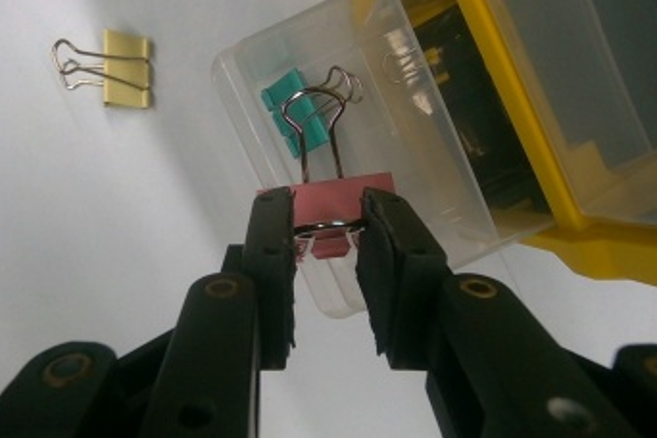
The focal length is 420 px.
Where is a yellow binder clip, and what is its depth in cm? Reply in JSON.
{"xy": [121, 72], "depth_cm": 24.2}
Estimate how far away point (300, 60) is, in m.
0.235
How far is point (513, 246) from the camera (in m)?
0.276
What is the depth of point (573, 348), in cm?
28.2
